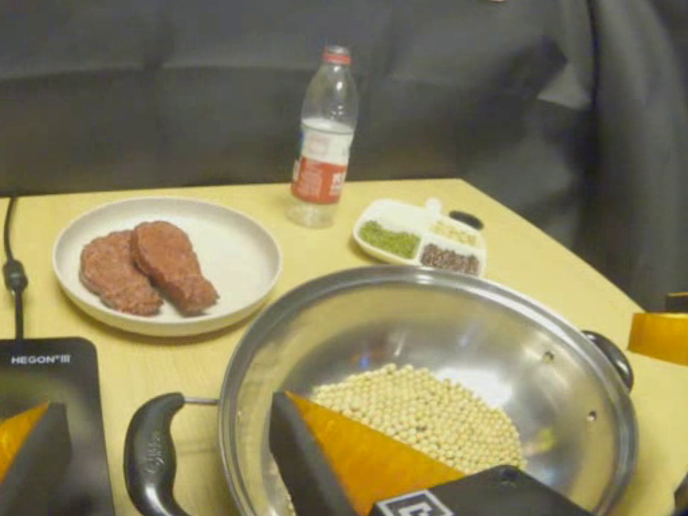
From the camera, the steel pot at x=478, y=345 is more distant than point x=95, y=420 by 0.137 m.
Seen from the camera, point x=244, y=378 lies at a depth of 0.195 m.
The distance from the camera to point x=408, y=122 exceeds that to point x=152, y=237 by 0.324 m.
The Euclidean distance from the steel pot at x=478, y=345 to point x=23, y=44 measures 0.556 m.
